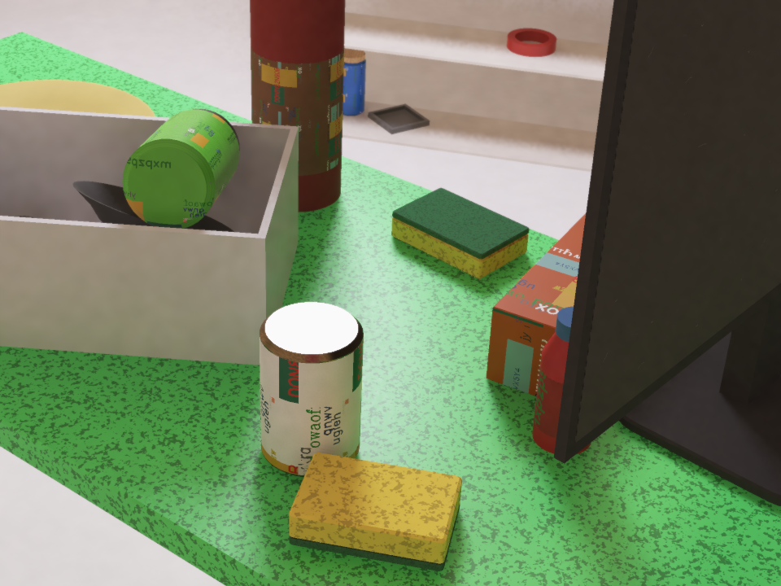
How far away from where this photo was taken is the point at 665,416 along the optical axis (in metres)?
1.07

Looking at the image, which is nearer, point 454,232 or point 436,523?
point 436,523

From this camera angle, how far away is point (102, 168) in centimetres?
126.1

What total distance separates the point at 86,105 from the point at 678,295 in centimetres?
84.1

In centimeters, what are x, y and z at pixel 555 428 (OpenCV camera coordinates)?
(12.3, 10.1, 103.3)

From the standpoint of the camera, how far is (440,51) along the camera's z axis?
119.73 inches

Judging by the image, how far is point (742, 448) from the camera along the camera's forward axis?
104.4 centimetres

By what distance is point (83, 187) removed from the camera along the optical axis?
3.867 ft

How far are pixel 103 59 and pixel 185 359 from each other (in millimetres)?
2510

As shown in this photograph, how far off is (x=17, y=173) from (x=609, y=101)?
0.72 m

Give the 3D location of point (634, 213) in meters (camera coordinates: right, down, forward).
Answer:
(0.138, -0.045, 0.781)

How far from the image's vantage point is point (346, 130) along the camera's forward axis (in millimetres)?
3186

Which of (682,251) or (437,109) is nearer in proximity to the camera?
(682,251)

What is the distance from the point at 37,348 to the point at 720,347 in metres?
0.57

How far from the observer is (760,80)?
84.2 cm

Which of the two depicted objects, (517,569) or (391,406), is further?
(391,406)

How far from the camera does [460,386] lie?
1113mm
